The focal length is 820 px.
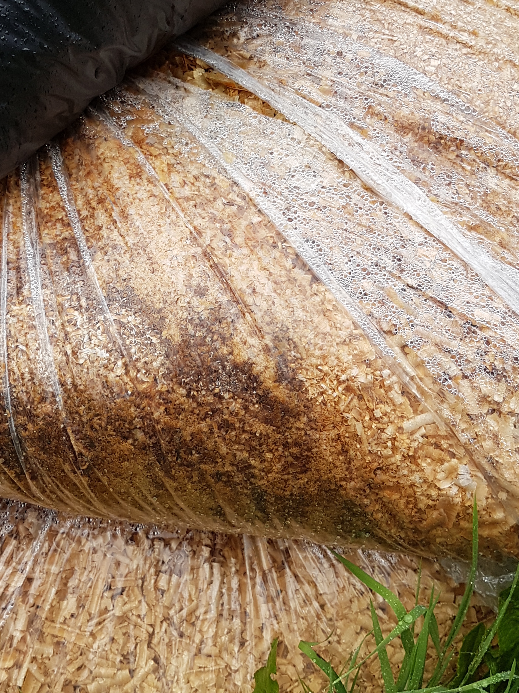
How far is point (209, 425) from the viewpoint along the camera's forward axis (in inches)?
35.4

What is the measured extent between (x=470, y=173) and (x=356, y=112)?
0.15 m

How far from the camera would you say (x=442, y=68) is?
1.03 meters

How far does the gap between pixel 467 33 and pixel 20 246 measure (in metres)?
0.65

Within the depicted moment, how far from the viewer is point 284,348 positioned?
34.8 inches

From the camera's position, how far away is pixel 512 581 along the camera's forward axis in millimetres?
1011

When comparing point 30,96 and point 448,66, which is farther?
point 448,66

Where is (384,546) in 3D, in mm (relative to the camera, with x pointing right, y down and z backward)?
(141, 226, -982)

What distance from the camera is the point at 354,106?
3.25 ft

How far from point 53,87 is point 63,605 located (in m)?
0.66

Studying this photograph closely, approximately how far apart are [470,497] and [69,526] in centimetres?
54

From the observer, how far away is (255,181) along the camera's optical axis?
3.08ft

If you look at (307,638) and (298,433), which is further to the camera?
(307,638)

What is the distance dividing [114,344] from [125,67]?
35 cm

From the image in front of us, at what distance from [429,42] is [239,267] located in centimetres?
42

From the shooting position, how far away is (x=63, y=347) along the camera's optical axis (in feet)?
2.96

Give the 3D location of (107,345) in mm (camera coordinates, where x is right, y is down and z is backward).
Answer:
(-168, -2, -895)

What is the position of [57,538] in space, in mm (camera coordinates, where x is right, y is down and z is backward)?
(-276, 259, -1126)

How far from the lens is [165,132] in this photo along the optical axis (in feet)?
3.23

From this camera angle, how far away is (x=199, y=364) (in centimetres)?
89

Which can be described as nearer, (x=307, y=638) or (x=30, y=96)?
(x=30, y=96)
